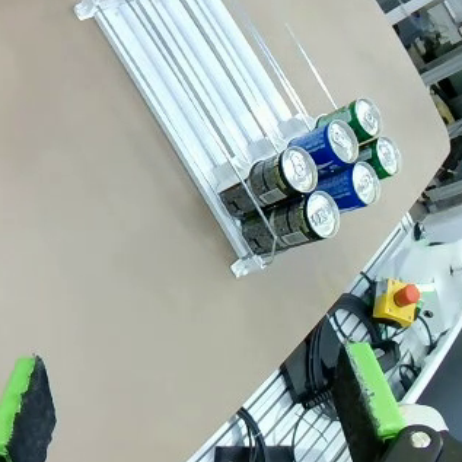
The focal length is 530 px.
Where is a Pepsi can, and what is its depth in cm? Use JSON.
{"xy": [331, 142], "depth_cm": 56.2}
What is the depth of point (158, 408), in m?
0.536
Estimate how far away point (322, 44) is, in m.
0.842
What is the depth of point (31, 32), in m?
0.560
